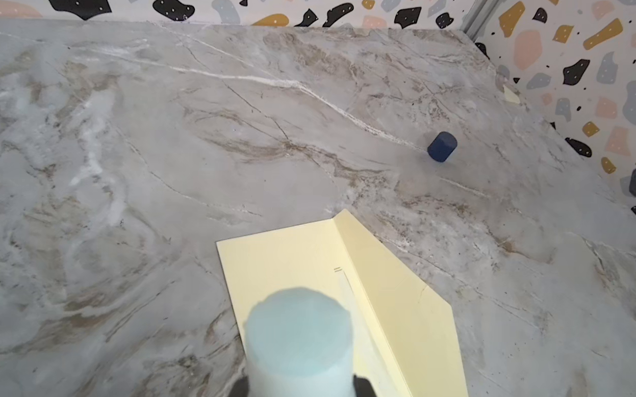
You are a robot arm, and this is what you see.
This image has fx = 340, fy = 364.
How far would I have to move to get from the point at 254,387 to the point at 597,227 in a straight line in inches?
Roughly 21.0 inches in a straight line.
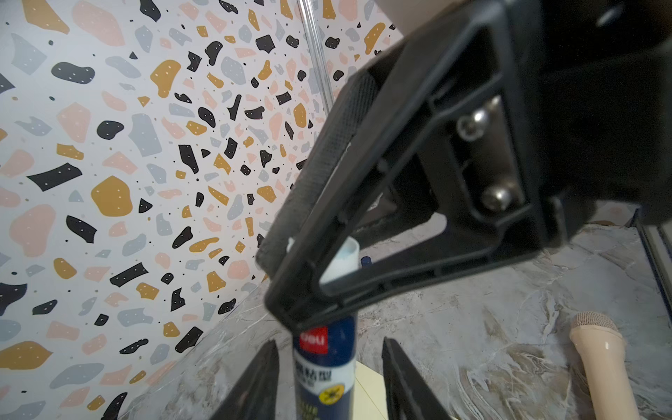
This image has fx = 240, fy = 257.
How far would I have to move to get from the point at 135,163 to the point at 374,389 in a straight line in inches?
Roughly 21.8 inches in a straight line.
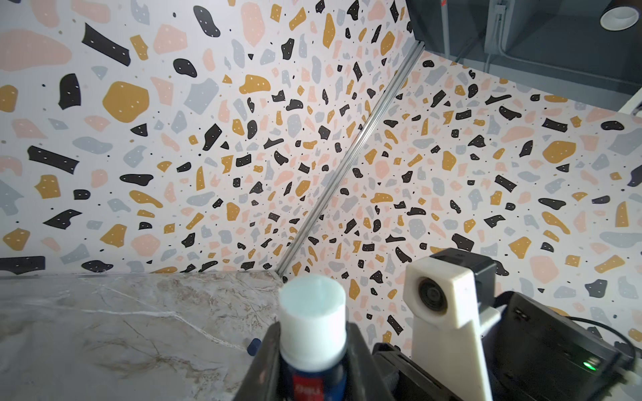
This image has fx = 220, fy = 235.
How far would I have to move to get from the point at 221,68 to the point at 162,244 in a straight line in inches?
Roughly 15.7 inches in a straight line.
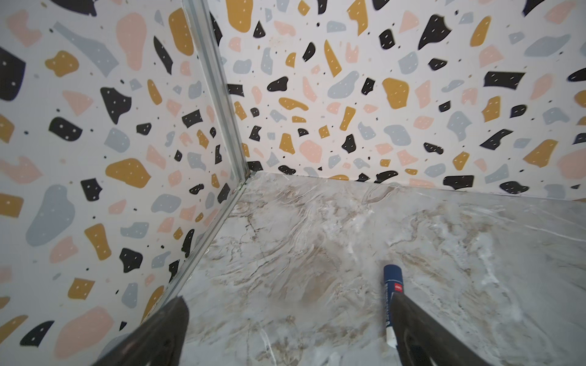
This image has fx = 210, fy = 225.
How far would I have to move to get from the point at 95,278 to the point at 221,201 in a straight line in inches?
Roughly 11.4 inches in a straight line.
